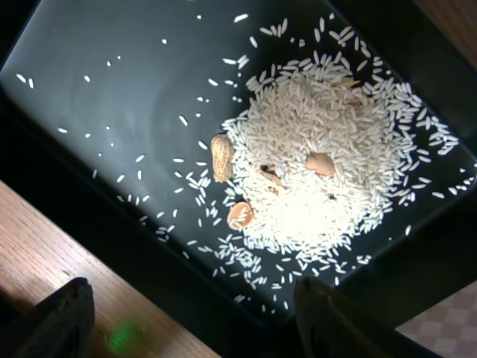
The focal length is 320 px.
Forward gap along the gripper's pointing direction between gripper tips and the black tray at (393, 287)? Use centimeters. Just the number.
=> 6.8
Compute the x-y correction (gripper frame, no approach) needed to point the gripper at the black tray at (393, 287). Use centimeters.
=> 11.7 to the right / 6.5 down
